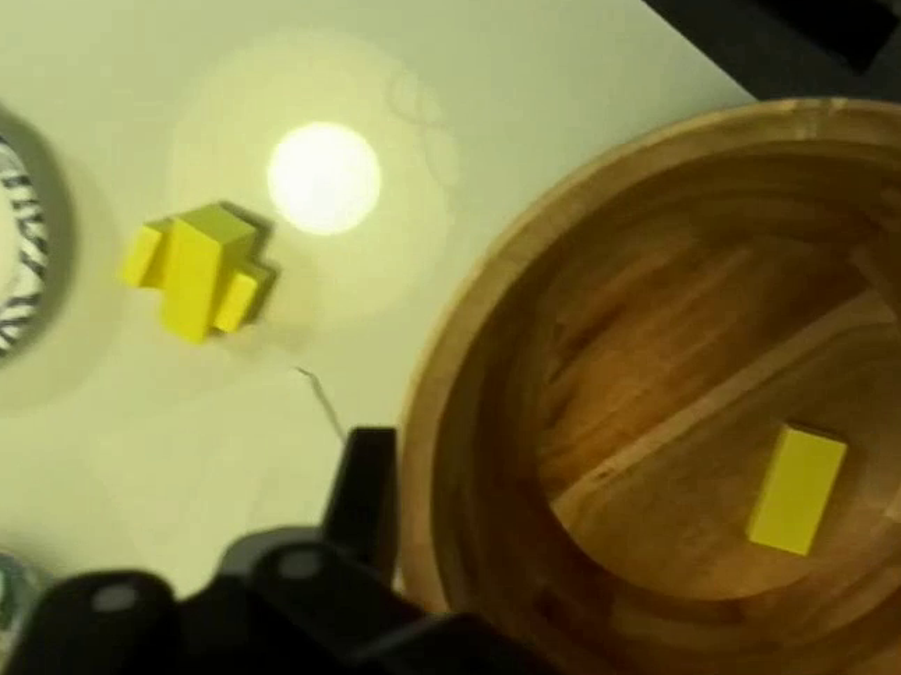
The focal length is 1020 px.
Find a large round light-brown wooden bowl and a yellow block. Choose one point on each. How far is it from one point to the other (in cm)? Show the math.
Large round light-brown wooden bowl: pixel (824, 267), depth ≈ 48.1 cm
Yellow block: pixel (806, 455), depth ≈ 49.0 cm
Gap in the image plane ≈ 9.0 cm
Depth gap = 49.0 - 48.1 = 0.9 cm
Total distance = √(gap in the image plane² + depth gap²) = √(9.0² + 0.9²) = 9.0 cm
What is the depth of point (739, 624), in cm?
51.1
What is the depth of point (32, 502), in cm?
54.1
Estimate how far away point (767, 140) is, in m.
0.355
